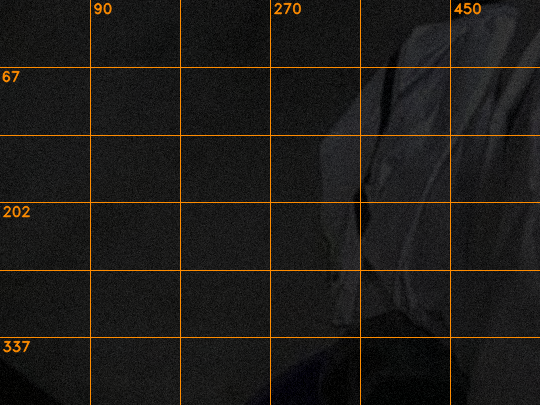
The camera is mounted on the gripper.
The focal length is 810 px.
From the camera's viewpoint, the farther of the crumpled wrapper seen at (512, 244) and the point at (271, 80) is the point at (271, 80).
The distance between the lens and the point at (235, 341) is 30.6 inches.
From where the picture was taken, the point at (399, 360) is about 2.9 inches away.
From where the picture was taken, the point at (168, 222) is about 33.9 inches away.
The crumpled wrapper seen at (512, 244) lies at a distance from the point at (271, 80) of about 33.8 inches.
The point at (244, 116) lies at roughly 35.8 inches from the camera.
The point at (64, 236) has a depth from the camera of 34.6 inches.
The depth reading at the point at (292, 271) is 31.5 inches.
